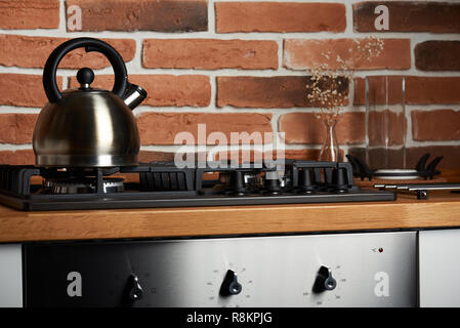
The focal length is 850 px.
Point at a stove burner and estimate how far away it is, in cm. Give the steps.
Position in the image: (82, 186)
Edge pixels: (43, 186), (123, 185)
Span in the image = sqrt((123 - 43)^2 + (186 - 185)^2) = 80 px
True span: about 13.1 cm
Distance = focal length * true span / span in the image = 850 * 13.1 / 80 = 139.2 cm
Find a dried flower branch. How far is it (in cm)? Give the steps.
Position in the image: (339, 77)
Edge pixels: (316, 104), (373, 37)
Span in the image = sqrt((373 - 316)^2 + (104 - 37)^2) = 88 px
True span: about 19.4 cm
Distance = focal length * true span / span in the image = 850 * 19.4 / 88 = 187.4 cm
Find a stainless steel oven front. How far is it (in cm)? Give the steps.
Position in the image: (226, 272)
Edge pixels: (27, 275), (414, 269)
Span in the image = sqrt((414 - 27)^2 + (275 - 269)^2) = 387 px
True span: about 59.4 cm
Distance = focal length * true span / span in the image = 850 * 59.4 / 387 = 130.5 cm
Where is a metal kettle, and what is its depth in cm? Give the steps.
Position in the image: (87, 115)
Edge pixels: (82, 166), (95, 39)
Span in the image = sqrt((95 - 82)^2 + (166 - 39)^2) = 128 px
True span: about 20.8 cm
Distance = focal length * true span / span in the image = 850 * 20.8 / 128 = 138.1 cm
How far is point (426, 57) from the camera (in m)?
1.916
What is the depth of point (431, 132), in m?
1.913
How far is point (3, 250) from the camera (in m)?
1.250
